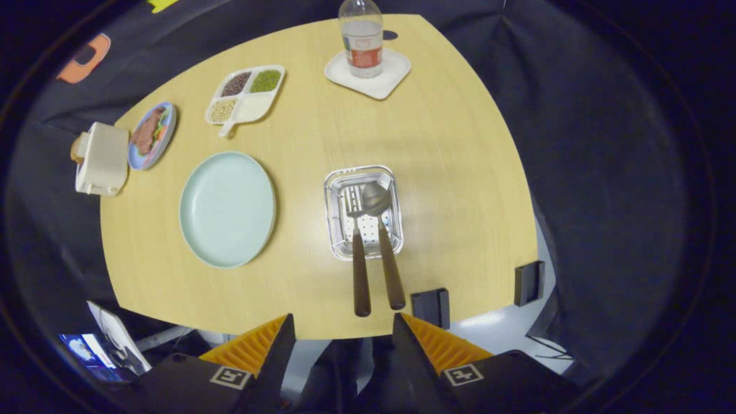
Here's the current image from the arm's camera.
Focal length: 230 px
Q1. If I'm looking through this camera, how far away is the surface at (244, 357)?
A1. Roughly 2.6 inches

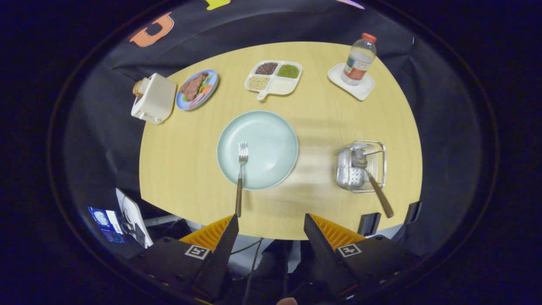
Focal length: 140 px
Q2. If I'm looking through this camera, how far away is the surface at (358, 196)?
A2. Roughly 10.9 inches

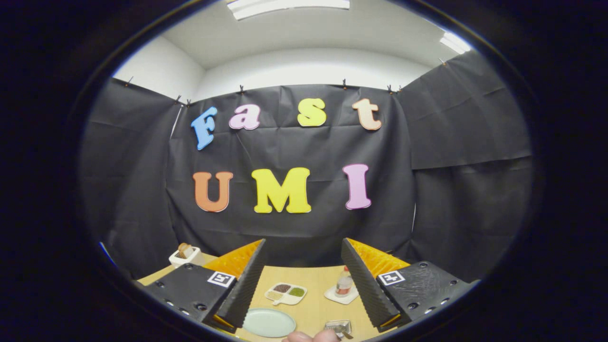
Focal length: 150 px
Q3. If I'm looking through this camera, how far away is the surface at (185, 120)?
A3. Roughly 33.0 inches

